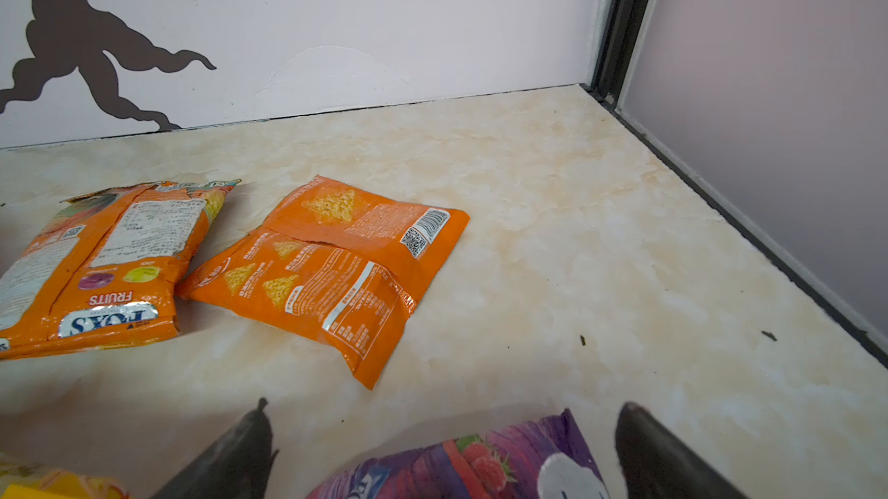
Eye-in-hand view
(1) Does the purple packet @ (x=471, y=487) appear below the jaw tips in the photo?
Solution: Yes.
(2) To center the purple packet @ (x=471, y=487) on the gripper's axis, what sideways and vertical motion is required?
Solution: The gripper should go 1.2 centimeters right and 5.1 centimeters down.
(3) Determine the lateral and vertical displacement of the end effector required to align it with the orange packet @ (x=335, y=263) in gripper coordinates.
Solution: To line the gripper up with the orange packet @ (x=335, y=263) in its own frame, it should move 6.2 centimeters left and 2.8 centimeters down.
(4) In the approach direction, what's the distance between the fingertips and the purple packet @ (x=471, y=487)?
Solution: 1.3 centimeters.
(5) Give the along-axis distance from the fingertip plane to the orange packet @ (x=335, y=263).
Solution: The orange packet @ (x=335, y=263): 11.9 centimeters.
